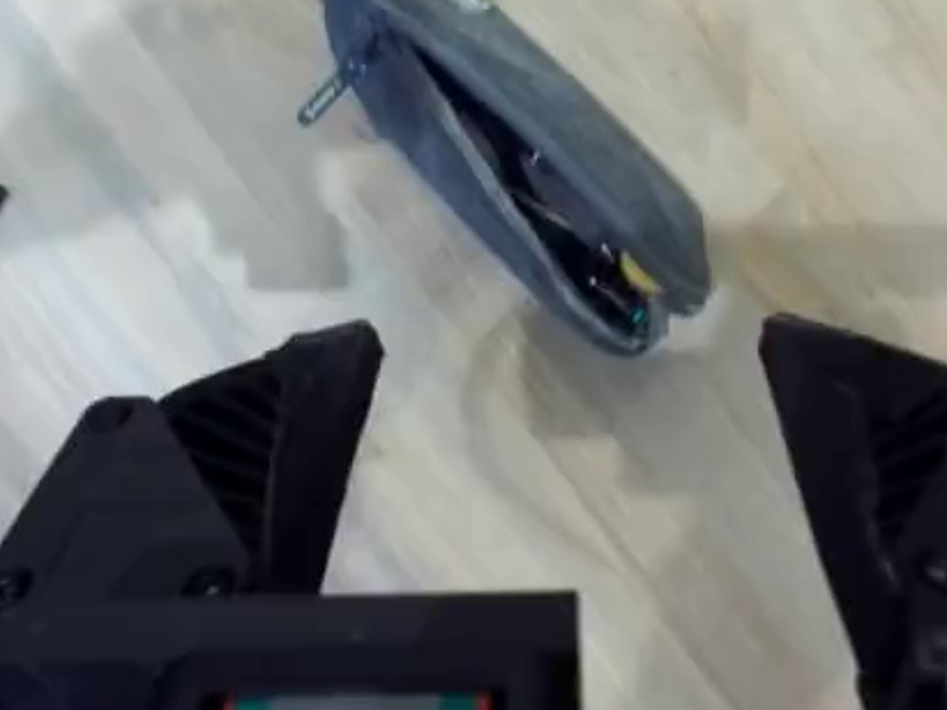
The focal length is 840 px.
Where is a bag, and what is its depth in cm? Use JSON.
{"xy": [508, 123], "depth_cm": 35.1}
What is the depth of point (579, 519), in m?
0.444
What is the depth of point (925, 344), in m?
0.418
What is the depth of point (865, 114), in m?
0.414
